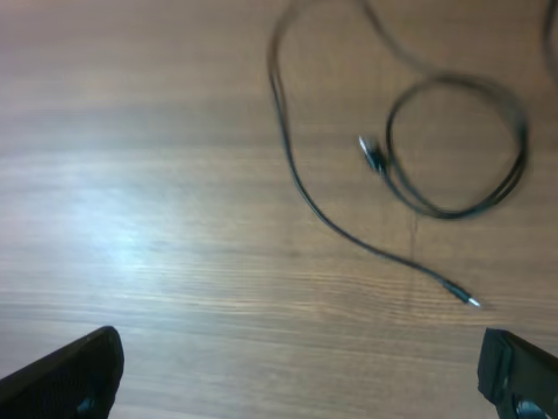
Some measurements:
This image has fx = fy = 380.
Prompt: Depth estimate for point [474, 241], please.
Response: 11.4 inches.

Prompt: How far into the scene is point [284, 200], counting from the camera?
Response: 13.2 inches.

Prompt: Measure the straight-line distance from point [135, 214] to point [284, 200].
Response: 5.7 inches.

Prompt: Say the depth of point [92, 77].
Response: 16.4 inches.

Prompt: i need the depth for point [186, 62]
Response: 15.4 inches.

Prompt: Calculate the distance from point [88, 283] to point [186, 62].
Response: 9.3 inches.

